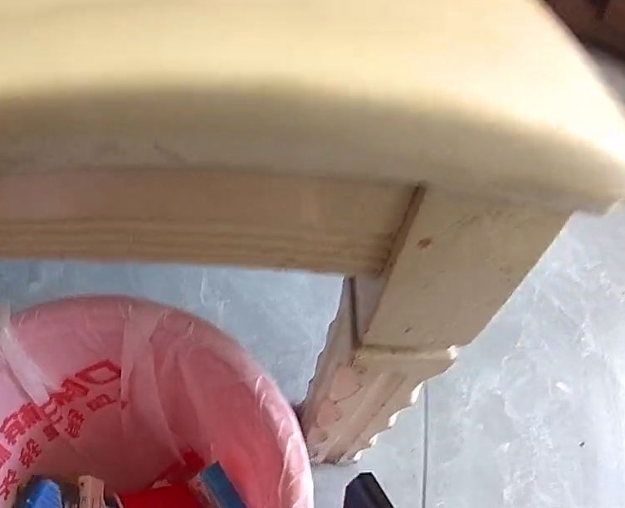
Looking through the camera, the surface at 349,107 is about 15 cm away.
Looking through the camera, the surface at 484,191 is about 17 cm away.
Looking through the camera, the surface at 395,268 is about 23 cm away.
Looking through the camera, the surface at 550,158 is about 16 cm away.
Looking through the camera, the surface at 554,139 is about 15 cm away.
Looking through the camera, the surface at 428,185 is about 19 cm away.
